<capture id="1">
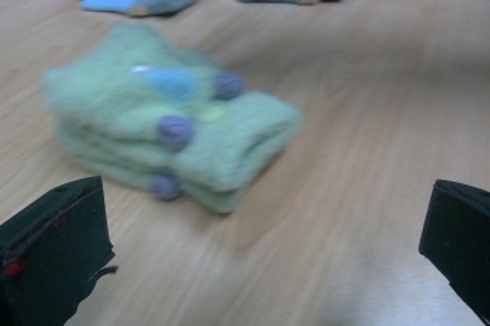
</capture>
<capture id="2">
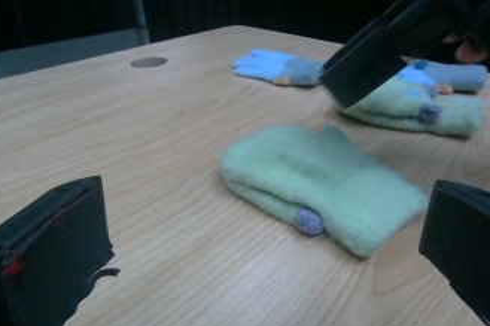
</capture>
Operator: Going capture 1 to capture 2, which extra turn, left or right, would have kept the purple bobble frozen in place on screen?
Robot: right
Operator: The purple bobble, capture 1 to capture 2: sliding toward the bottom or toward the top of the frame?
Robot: toward the bottom
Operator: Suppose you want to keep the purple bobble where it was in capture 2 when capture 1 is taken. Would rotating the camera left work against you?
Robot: no
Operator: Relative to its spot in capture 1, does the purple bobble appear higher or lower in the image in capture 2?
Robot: lower
